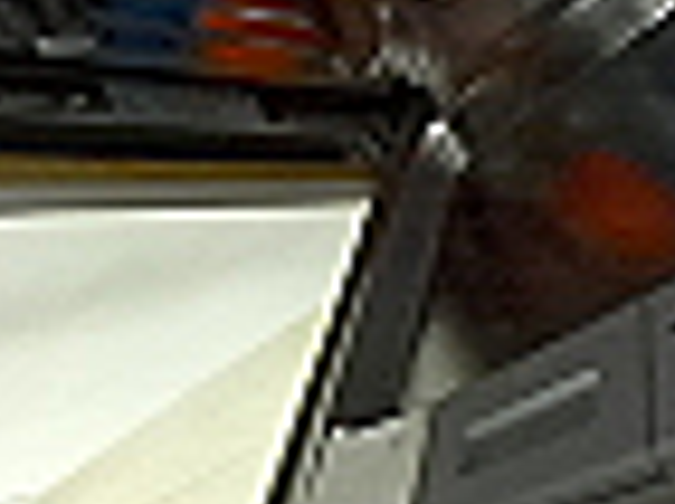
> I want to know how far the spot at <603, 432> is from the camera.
around 25.5 cm
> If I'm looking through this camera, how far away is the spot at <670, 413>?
around 24.0 cm
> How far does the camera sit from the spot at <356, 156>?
around 69.4 cm
